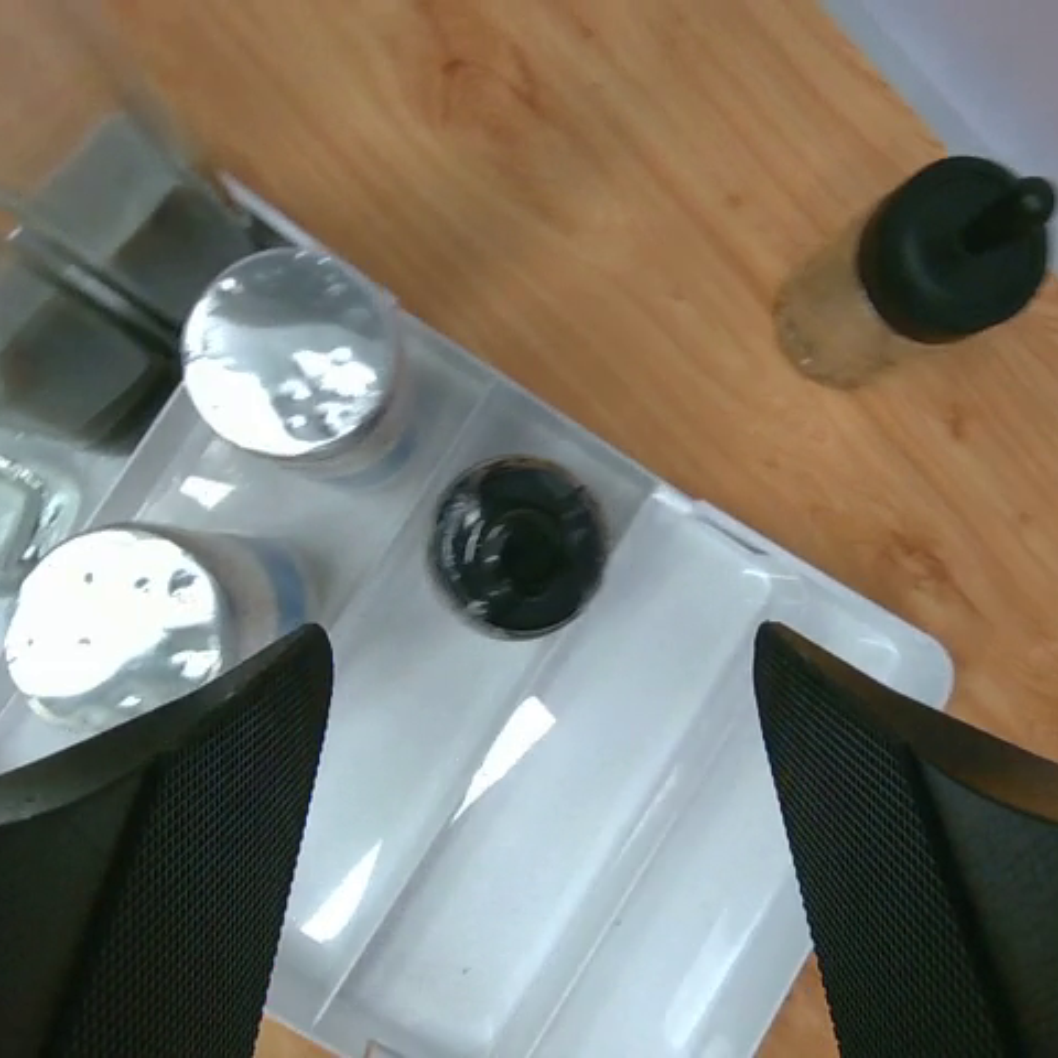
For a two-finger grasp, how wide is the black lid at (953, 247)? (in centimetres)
Just about 6.2 cm.

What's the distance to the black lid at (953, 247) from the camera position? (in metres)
0.291 m from the camera.

